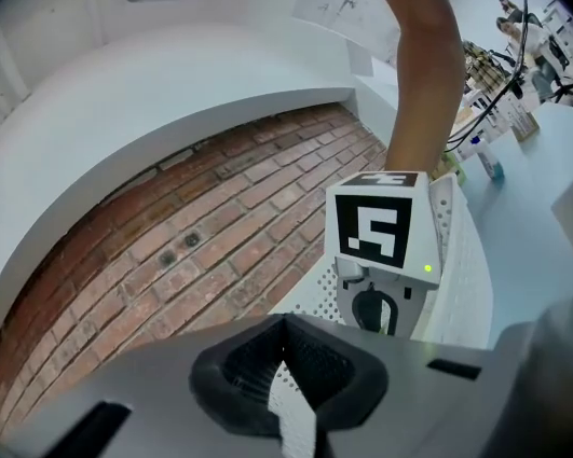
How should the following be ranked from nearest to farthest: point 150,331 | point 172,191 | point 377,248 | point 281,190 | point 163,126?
point 377,248, point 150,331, point 163,126, point 172,191, point 281,190

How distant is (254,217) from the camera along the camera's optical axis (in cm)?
42.6

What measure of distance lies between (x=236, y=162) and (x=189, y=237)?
0.267m

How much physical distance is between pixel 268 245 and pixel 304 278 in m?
0.146

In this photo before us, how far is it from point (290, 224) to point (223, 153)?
0.306 metres

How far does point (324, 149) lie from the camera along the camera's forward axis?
62.0 centimetres

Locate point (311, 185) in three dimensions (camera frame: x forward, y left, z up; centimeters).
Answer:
(52.5, -8.1, 14.2)

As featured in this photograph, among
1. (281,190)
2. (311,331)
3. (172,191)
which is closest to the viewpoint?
(311,331)

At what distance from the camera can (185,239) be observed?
1.149ft

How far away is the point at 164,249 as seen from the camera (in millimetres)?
327

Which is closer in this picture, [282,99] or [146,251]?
[146,251]

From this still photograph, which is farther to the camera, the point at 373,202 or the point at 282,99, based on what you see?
the point at 282,99

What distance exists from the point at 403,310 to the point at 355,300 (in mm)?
49

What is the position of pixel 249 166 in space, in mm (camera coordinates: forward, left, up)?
(480, 112, 194)

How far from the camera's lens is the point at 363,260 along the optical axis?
0.383 ft

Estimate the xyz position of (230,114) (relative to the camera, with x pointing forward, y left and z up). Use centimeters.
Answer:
(40.8, 15.9, 33.4)

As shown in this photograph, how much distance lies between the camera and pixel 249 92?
0.412 meters

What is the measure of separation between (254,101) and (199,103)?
0.168 meters

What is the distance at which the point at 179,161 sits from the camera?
413 mm

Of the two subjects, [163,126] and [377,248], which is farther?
[163,126]

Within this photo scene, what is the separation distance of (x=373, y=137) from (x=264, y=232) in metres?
0.874

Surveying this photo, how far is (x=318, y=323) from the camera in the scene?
0.089 meters

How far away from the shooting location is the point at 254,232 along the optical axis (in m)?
0.411
